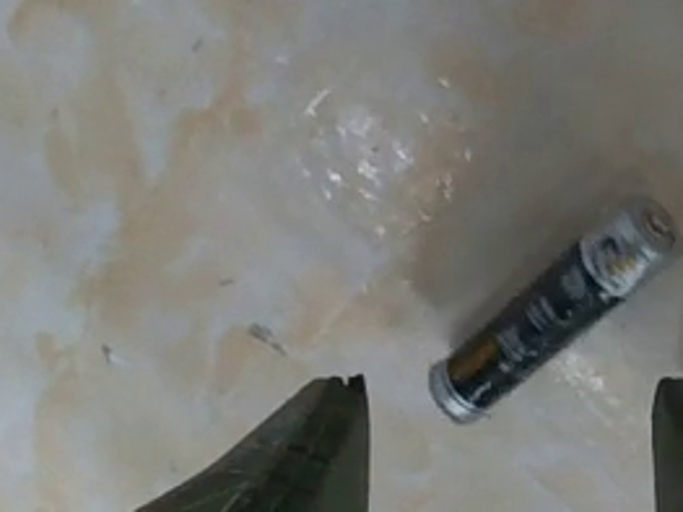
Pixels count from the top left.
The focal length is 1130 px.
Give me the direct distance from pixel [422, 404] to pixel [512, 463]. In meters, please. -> 0.017 m
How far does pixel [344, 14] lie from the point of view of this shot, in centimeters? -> 14.3 cm
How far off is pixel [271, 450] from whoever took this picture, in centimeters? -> 11.4 cm
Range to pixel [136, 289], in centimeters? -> 18.3 cm
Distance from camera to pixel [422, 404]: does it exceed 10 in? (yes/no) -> No
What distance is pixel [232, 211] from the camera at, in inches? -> 6.6 in
